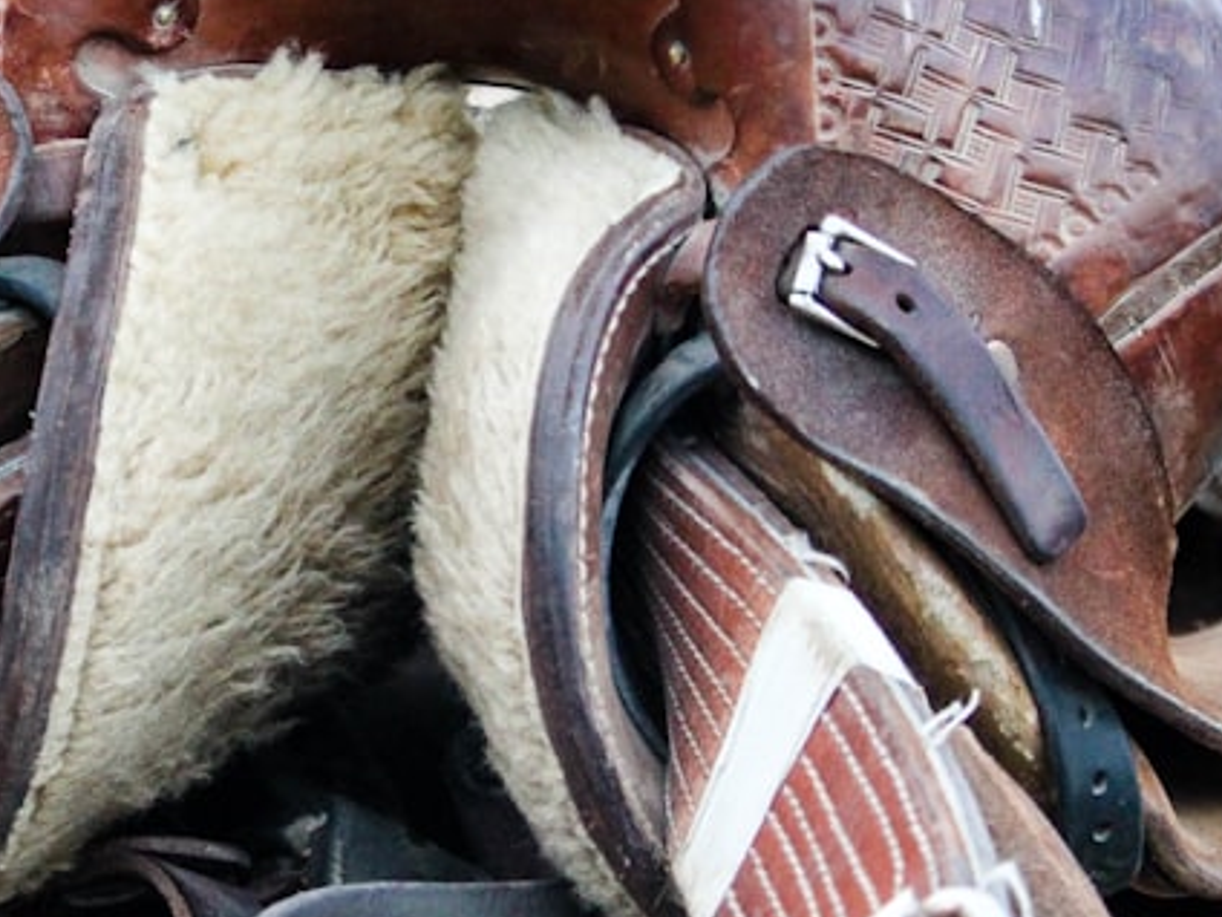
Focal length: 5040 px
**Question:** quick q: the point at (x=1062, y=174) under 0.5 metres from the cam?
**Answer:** no

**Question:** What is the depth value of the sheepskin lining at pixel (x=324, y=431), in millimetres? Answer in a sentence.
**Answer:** The camera sees the sheepskin lining at pixel (x=324, y=431) at a depth of 1141 millimetres.

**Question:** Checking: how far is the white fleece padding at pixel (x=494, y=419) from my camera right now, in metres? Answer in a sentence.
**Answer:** The distance between the lens and the white fleece padding at pixel (x=494, y=419) is 1.102 metres.

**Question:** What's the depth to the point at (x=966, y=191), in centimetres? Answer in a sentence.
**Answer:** The point at (x=966, y=191) lies at roughly 110.6 centimetres from the camera.

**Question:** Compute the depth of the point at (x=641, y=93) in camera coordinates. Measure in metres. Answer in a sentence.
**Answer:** From where the picture was taken, the point at (x=641, y=93) is about 1.134 metres away.

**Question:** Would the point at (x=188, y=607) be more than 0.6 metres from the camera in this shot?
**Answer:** yes

